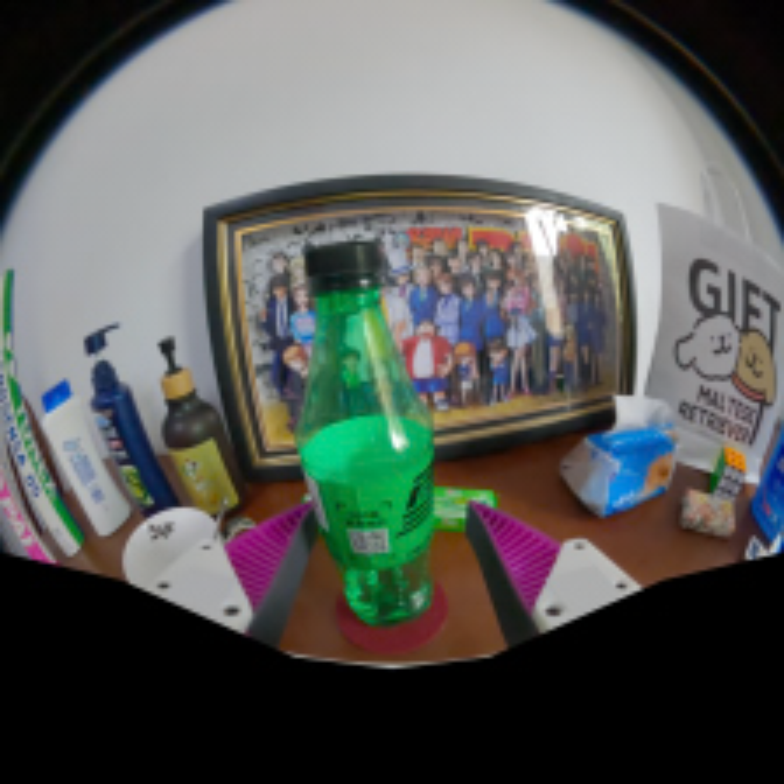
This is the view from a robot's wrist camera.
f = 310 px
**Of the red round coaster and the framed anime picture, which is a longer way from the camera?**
the framed anime picture

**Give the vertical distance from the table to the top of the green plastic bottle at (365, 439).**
24.7 cm

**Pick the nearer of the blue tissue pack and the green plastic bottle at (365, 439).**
the green plastic bottle

